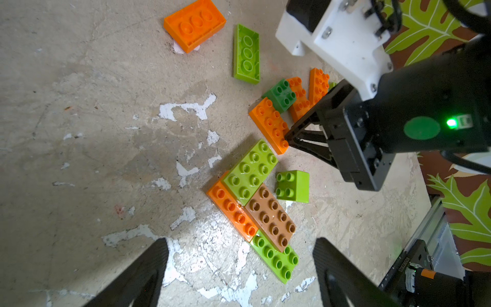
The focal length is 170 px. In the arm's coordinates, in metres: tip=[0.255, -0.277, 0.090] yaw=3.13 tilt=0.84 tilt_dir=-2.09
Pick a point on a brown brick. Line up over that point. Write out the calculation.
Brown brick: at (270, 218)
Going straight down, the gripper lands at: (203, 226)
Gap right in the image ≈ 0.062 m
Gap up in the image ≈ 0.006 m
Image right, in the arm's axes = (cos(yaw), sin(yaw)) = (cos(3.13), sin(3.13)) = (-1.000, 0.012)
Image up, in the arm's axes = (-sin(yaw), cos(yaw)) = (-0.012, -1.000)
Move = gap right × image right + gap up × image up = 0.062 × (-1.000, 0.012) + 0.006 × (-0.012, -1.000) = (-0.062, -0.005) m
Target = tip + move = (0.255, -0.277) + (-0.062, -0.005) = (0.193, -0.282) m
Distance to move = √((-0.062)² + (-0.005)²) = 0.062 m
Lined up to begin with (within 0.02 m)? 0.062 ≥ 0.02, so no
